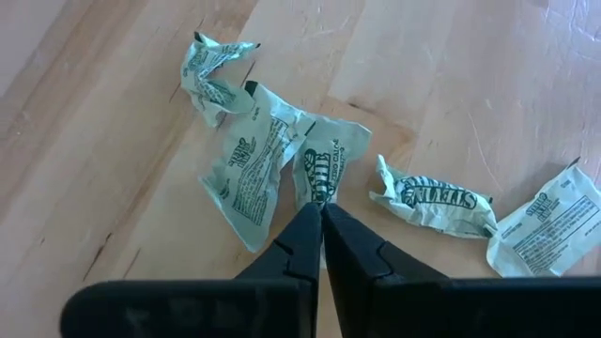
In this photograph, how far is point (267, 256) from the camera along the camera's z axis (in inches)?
2.67

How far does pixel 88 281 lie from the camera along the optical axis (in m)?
0.107

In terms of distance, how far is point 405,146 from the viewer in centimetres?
13.0

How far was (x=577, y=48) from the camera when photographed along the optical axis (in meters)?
0.150

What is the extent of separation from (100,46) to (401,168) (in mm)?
137

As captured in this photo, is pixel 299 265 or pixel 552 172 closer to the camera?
pixel 299 265

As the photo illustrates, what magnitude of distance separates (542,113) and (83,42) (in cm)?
20.5

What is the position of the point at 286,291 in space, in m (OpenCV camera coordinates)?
(-0.001, 0.014, 0.035)

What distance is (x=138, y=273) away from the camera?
0.109 m

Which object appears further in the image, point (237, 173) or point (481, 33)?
point (481, 33)

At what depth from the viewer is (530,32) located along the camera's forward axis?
15.0 centimetres

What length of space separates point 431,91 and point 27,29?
0.574 ft

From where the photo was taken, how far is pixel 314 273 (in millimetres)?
62

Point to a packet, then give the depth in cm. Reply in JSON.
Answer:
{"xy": [322, 169], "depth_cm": 11.8}

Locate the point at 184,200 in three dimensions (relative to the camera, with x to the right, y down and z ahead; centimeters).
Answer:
(-4.4, 1.3, 11.7)

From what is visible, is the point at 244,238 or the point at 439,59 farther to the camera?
the point at 439,59

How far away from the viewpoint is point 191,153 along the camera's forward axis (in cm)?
12.1

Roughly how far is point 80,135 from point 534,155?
0.191 m
